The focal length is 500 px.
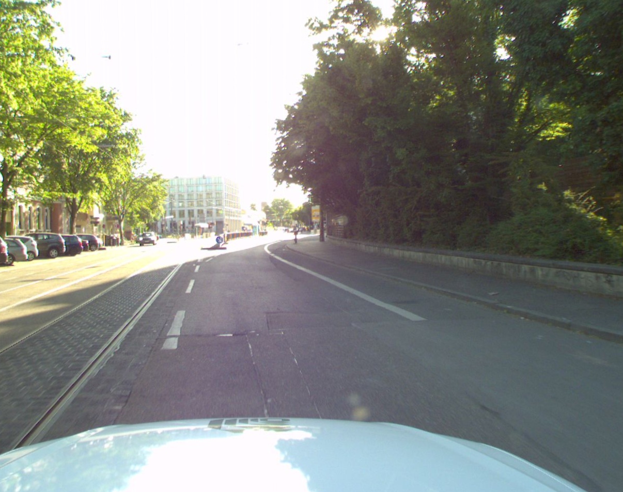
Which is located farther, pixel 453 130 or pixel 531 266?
pixel 453 130

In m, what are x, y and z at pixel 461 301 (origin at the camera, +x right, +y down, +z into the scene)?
(2.97, 1.12, 10.90)

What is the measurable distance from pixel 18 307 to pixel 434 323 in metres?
8.48

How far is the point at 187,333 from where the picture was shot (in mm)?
7470

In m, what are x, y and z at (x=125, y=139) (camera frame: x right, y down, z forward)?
(-15.50, -8.67, 39.32)

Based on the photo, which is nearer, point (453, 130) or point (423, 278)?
point (423, 278)

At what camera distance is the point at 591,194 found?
1555cm

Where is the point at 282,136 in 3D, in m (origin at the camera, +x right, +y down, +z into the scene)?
(-2.07, -7.02, 32.32)

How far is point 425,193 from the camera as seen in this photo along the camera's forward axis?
1790cm

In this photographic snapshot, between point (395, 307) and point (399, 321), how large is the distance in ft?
4.53

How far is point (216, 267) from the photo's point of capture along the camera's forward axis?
20320 mm

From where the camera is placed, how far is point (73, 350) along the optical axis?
6276 millimetres

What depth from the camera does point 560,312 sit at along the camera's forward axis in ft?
29.1

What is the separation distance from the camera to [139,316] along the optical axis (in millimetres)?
8878

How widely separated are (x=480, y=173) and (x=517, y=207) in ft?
6.23

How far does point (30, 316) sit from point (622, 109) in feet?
39.8

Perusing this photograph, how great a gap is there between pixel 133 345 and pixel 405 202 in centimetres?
1645

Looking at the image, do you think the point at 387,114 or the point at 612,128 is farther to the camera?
the point at 387,114

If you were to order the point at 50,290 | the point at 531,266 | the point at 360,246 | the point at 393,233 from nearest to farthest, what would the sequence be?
the point at 531,266, the point at 50,290, the point at 393,233, the point at 360,246

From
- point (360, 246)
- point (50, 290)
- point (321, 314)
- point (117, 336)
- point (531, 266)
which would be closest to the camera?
point (117, 336)

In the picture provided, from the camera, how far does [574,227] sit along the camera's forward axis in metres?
12.4

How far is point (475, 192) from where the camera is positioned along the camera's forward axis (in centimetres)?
1586

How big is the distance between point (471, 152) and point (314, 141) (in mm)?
9865
